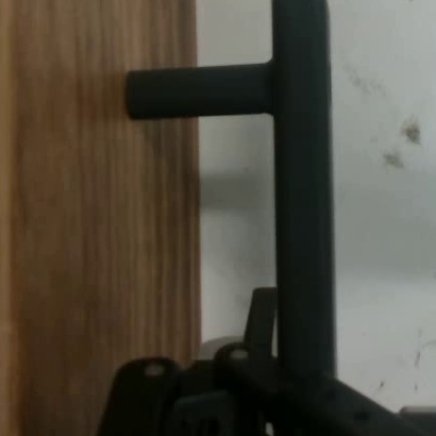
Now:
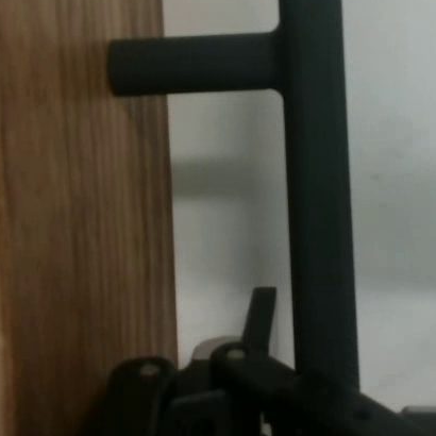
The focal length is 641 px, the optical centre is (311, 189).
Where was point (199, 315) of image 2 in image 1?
out of view
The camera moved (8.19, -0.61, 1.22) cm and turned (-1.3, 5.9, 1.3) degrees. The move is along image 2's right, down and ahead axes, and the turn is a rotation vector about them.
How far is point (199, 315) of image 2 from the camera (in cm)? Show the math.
Match in image 1: out of view, so can't triangulate
Estimated depth ≈ 22.7 cm
